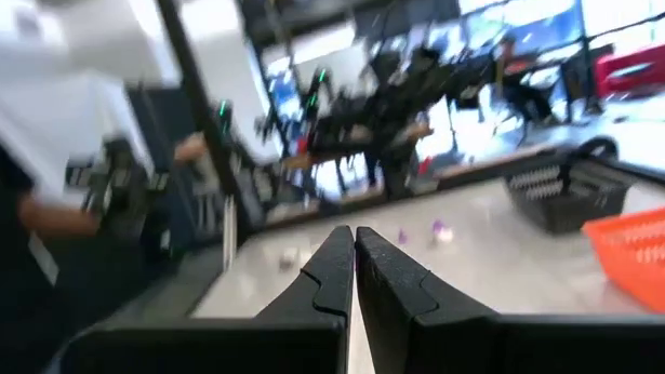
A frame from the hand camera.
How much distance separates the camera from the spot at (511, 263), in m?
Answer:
0.420 metres
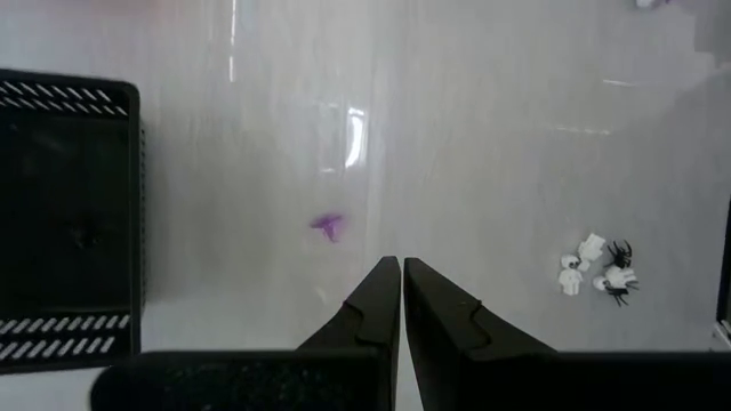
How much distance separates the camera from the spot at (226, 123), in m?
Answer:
0.257 metres
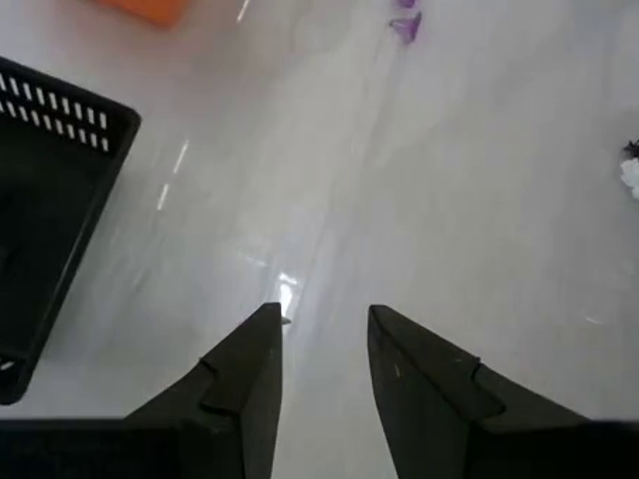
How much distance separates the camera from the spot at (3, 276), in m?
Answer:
0.244 metres
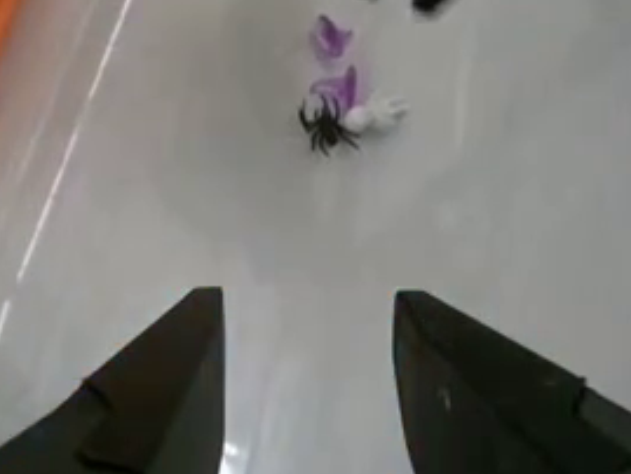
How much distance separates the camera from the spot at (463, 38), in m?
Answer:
0.434 metres
